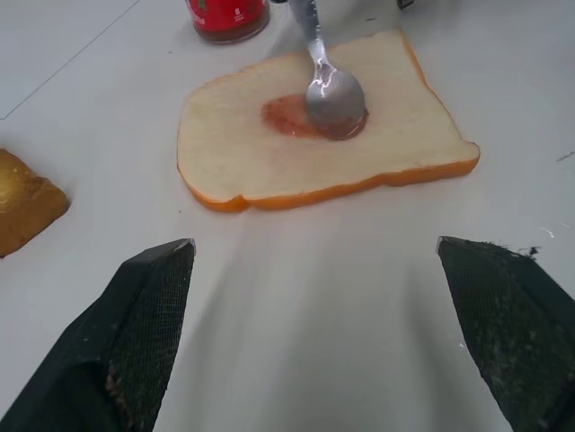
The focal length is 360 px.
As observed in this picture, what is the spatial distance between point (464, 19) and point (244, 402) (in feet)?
0.778

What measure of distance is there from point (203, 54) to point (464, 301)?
9.22 inches

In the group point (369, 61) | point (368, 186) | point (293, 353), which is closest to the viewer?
point (293, 353)

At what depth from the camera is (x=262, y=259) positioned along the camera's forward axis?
147 mm

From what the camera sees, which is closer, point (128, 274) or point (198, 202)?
point (128, 274)

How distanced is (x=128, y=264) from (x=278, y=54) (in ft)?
0.643

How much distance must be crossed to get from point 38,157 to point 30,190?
0.060m

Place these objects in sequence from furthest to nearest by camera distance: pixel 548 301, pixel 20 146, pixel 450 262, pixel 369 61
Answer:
pixel 20 146
pixel 369 61
pixel 450 262
pixel 548 301

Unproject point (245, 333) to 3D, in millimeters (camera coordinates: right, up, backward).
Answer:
(-15, -42, -132)

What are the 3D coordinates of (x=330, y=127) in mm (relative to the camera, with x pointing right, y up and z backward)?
(20, 43, -167)

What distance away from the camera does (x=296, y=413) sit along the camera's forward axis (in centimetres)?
11.4

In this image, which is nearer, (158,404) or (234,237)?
(158,404)

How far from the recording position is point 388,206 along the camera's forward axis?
15.0 cm

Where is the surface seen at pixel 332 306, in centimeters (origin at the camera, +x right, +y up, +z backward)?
(1.7, -3.2, -13.1)

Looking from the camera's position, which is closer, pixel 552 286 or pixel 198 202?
pixel 552 286

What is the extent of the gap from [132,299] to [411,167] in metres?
0.120

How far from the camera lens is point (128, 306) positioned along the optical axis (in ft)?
0.212

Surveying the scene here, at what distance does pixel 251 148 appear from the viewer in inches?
6.71

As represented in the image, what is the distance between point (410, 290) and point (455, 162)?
57mm

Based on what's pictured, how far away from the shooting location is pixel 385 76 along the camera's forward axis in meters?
0.182

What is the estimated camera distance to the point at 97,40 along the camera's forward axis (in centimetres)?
29.4

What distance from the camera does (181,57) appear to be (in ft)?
0.828

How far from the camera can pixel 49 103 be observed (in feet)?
0.827
